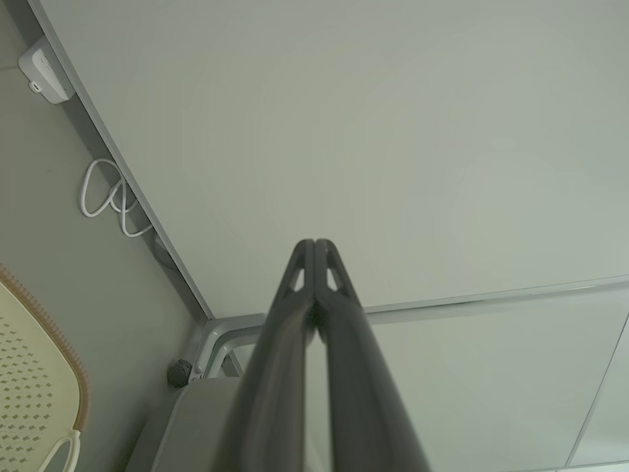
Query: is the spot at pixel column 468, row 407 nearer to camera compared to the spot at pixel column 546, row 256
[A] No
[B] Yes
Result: A
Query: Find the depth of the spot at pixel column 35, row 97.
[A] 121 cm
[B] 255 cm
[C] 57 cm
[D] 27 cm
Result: C
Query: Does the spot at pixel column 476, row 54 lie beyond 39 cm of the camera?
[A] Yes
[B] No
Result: A
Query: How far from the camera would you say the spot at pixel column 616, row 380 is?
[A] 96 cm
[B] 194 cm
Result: A
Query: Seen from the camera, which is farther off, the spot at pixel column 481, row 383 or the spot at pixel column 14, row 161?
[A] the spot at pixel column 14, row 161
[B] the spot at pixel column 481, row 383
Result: B
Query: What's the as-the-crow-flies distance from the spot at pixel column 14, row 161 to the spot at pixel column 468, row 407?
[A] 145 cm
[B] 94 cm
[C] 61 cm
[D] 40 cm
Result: A
